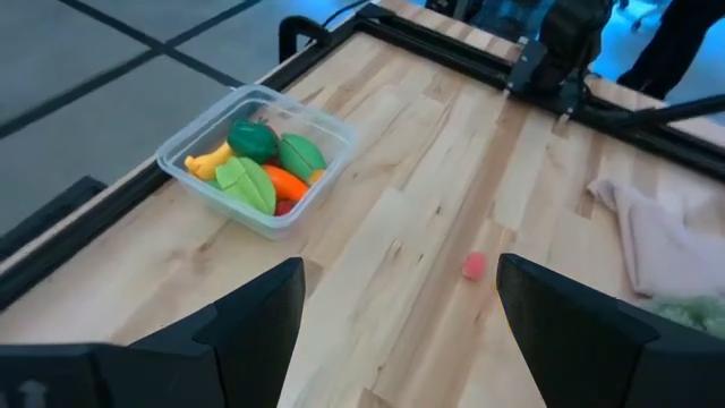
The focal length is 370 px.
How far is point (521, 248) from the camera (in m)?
0.462
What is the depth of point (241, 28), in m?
2.215
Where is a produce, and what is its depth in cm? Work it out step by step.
Location: (245, 183)
Opposite edges: (219, 166), (275, 195)
Size in pixels = sqrt((275 - 219)^2 + (195 - 166)^2) = 63 px
True size ≈ 6.6 cm
Depth = focal length * true size / size in pixels = 370 * 6.6 / 63 = 38.8 cm
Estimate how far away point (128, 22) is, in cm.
208.2
